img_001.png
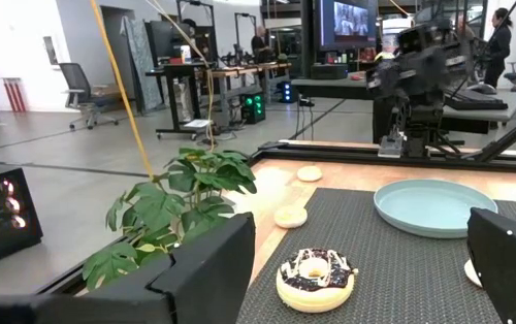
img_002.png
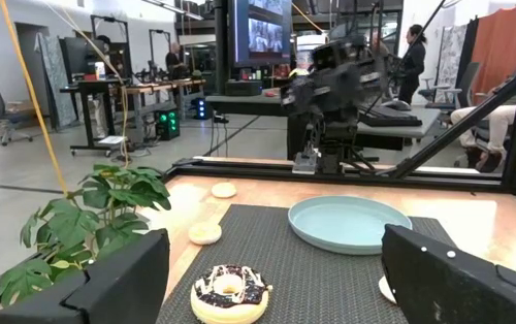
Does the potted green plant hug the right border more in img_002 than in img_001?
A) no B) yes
A)

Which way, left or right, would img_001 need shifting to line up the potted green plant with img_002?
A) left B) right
A)

